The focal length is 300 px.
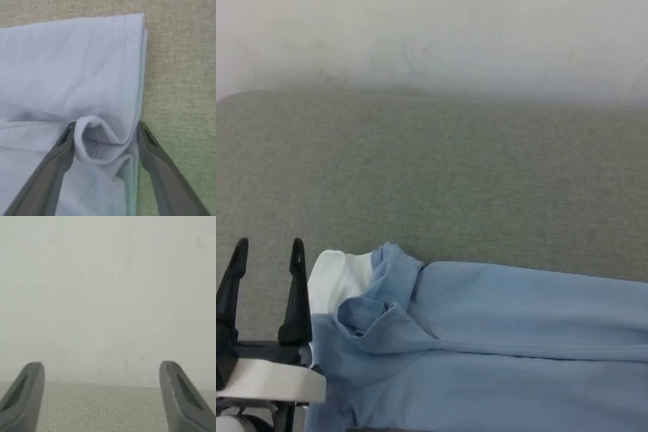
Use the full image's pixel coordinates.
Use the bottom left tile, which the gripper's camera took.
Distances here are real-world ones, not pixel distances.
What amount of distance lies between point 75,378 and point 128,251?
30.8 centimetres

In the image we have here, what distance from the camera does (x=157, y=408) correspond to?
434 mm

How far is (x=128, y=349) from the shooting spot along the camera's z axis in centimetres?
63.6

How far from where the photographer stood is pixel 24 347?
2.142 ft

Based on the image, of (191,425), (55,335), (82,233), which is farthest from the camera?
(55,335)

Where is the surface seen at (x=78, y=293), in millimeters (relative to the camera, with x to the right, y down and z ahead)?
(-60, -60, 593)

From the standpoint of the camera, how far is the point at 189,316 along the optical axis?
593 mm

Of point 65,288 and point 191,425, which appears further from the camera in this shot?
point 65,288

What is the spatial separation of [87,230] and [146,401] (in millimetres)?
316

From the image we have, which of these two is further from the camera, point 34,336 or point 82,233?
point 34,336

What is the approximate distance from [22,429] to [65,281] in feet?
1.709

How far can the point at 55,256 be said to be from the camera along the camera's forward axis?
22.23 inches

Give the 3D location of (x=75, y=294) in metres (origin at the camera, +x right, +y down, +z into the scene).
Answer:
(-0.066, -0.059, 0.593)

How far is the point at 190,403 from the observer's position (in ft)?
0.280

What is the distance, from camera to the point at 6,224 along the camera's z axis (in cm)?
54.7

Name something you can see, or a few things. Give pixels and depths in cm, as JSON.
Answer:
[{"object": "pale wall", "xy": [114, 239], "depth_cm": 54.4}]

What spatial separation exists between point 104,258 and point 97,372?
0.258m

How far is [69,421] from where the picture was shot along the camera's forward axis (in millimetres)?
403
